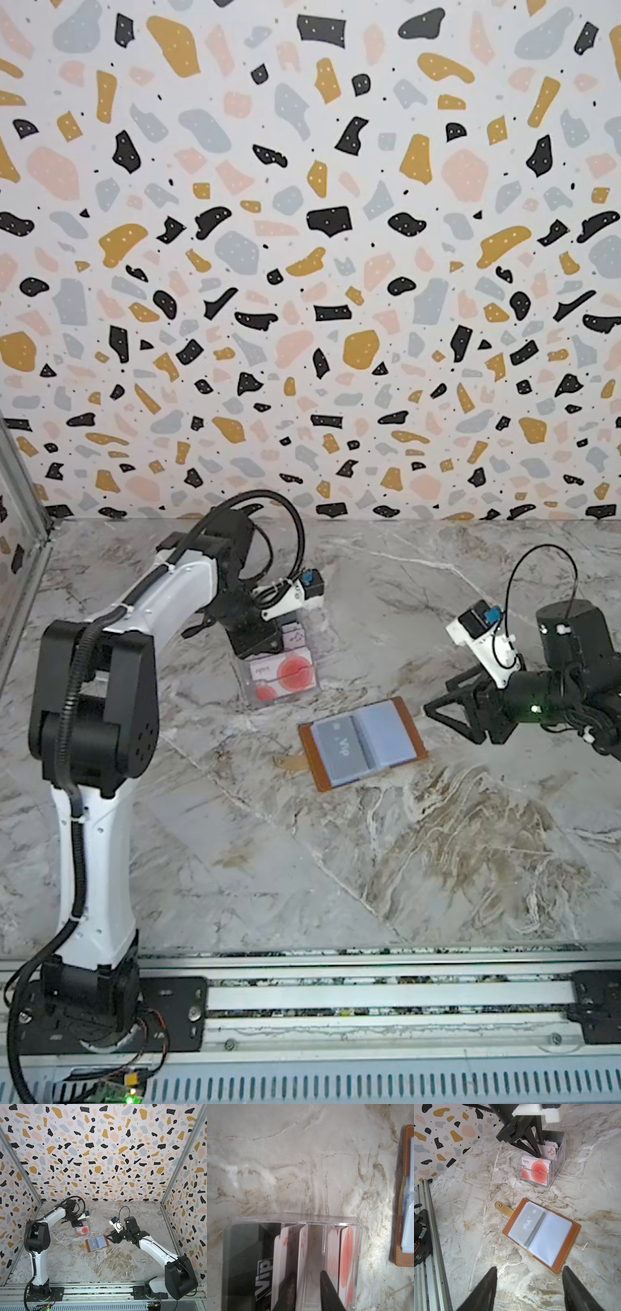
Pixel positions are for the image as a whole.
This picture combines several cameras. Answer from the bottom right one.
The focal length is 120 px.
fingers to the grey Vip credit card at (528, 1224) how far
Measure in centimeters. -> ~18.1 cm
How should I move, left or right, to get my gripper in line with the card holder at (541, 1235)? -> right
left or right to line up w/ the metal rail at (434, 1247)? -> left
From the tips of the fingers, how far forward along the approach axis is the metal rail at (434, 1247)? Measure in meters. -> ~0.208 m
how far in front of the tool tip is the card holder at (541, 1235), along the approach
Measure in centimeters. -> ~13.6 cm
